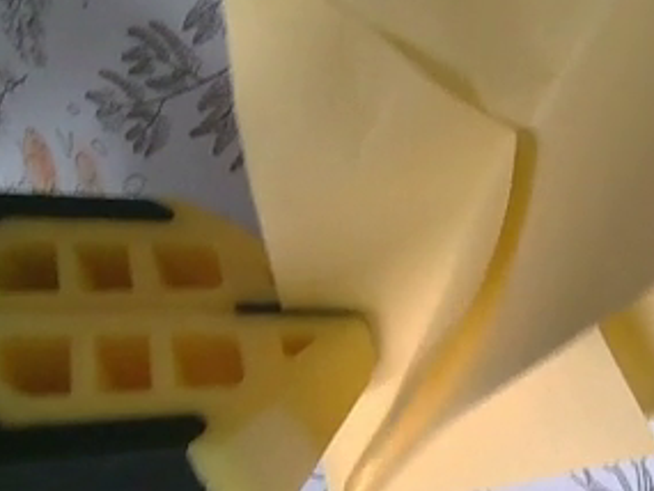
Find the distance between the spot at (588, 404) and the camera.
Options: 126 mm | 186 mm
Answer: 126 mm
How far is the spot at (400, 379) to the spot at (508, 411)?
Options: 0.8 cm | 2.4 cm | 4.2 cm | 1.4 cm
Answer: 2.4 cm
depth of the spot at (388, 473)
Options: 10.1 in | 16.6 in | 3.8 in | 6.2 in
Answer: 6.2 in
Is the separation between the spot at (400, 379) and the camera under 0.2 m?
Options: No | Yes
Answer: Yes
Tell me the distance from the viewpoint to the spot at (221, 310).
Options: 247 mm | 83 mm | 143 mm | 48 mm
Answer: 143 mm
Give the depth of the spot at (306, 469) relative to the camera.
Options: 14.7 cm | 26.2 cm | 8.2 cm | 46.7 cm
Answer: 14.7 cm
